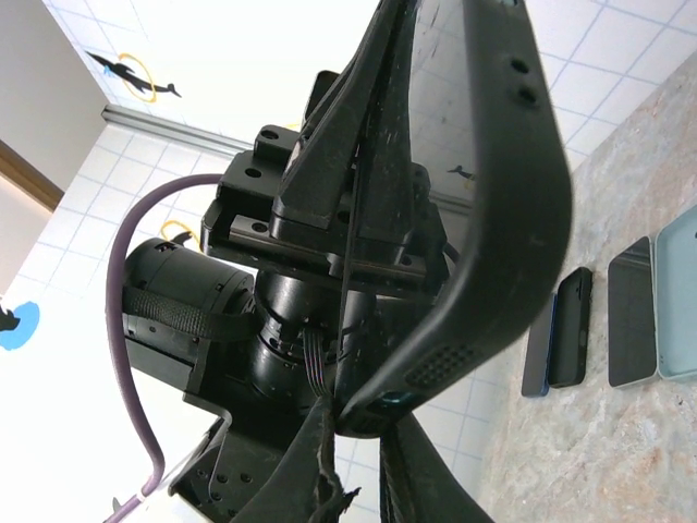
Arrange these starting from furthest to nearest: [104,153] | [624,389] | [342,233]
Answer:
[104,153] > [624,389] > [342,233]

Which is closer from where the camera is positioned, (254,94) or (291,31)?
(291,31)

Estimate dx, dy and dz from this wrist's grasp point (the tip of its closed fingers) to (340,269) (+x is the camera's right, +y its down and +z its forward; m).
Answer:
(-0.006, -0.032, 0.055)

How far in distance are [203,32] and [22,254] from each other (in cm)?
214.3

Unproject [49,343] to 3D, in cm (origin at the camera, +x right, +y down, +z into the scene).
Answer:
(-57.4, 15.5, 79.8)

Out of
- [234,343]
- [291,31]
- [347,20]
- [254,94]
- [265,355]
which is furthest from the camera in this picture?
[254,94]

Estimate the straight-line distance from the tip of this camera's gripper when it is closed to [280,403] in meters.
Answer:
0.13

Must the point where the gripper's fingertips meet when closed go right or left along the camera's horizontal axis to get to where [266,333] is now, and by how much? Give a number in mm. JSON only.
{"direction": "left", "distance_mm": 42}

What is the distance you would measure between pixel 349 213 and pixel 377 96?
38 mm

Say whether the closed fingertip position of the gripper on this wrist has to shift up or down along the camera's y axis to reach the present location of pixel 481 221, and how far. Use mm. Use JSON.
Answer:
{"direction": "up", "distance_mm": 39}

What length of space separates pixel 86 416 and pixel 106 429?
45mm

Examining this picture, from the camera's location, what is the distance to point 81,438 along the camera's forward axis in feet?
2.46

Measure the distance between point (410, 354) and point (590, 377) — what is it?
498 mm

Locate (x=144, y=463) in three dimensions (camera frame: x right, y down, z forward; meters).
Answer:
(-0.367, 0.355, 0.743)

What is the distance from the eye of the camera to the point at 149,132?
3.089 feet

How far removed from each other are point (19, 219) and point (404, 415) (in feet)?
8.60

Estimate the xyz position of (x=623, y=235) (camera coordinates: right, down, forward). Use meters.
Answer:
(0.312, -0.030, 0.487)

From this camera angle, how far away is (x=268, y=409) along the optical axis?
0.22 metres

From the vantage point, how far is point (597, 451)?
416 mm

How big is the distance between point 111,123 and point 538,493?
1.06 meters

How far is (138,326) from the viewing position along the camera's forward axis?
212 millimetres

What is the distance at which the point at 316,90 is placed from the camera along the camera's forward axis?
222 millimetres

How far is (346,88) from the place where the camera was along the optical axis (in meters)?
0.13

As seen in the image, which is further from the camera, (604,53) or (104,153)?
(104,153)

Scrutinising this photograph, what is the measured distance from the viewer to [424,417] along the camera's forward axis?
78.7 cm

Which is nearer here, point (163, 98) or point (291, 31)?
point (291, 31)

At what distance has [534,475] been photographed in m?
0.52
